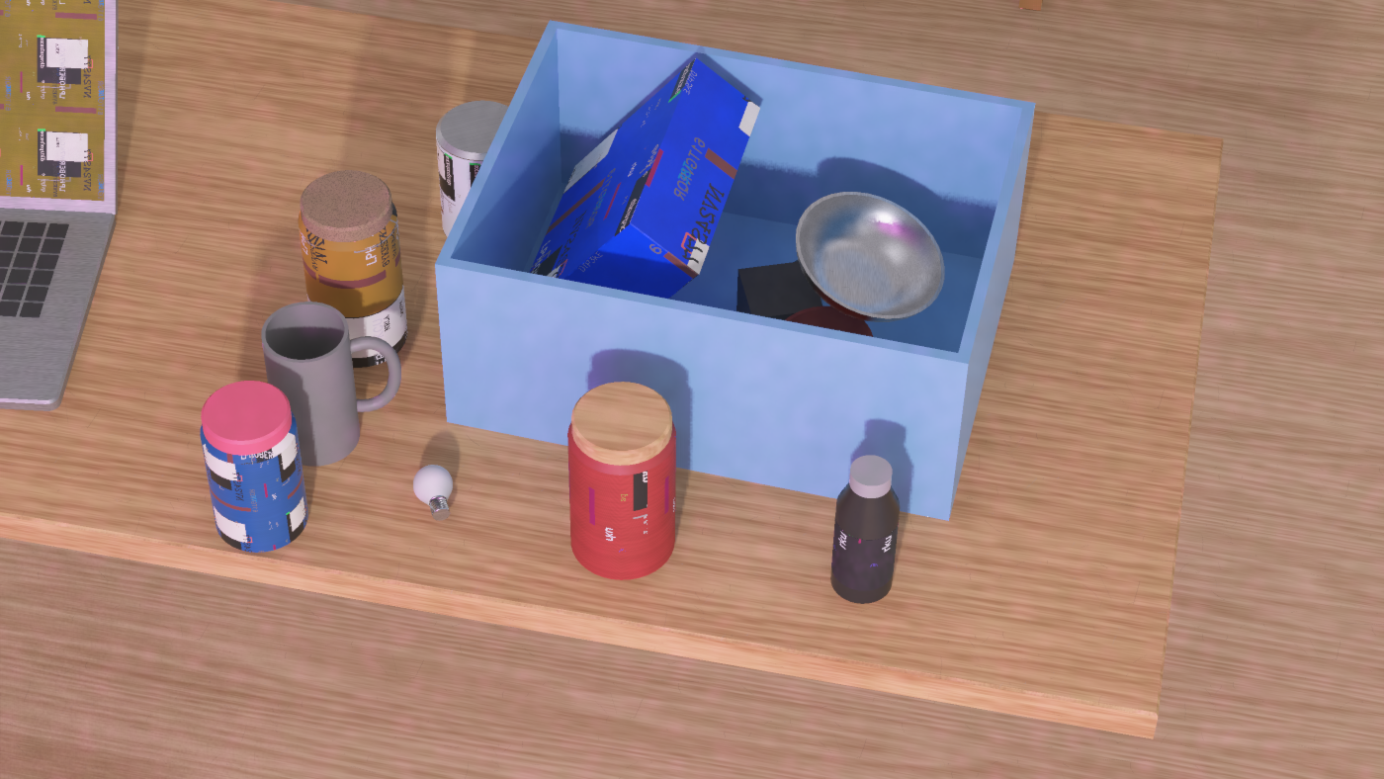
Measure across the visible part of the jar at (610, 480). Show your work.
True span ~ 7.6 cm
Edge pixels: (569, 480), (675, 480)
Span in the image = 675 - 569 = 106 px
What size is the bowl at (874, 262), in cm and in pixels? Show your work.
True span ~ 12.1 cm
Edge pixels: (814, 203), (922, 310)
Span in the image = sqrt((922 - 814)**2 + (310 - 203)**2) = 152 px
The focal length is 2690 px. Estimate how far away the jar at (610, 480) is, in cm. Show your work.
Distance from the camera = focal length * true span / span in the image = 2690 * 7.6 / 106 = 192.9 cm
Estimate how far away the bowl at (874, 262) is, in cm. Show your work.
Distance from the camera = focal length * true span / span in the image = 2690 * 12.1 / 152 = 214.1 cm
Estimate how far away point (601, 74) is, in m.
2.20
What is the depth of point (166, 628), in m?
2.91
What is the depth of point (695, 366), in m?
1.99
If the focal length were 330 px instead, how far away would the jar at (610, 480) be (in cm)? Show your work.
Distance from the camera = focal length * true span / span in the image = 330 * 7.6 / 106 = 23.7 cm
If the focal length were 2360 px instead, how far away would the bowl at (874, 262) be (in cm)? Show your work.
Distance from the camera = focal length * true span / span in the image = 2360 * 12.1 / 152 = 187.9 cm
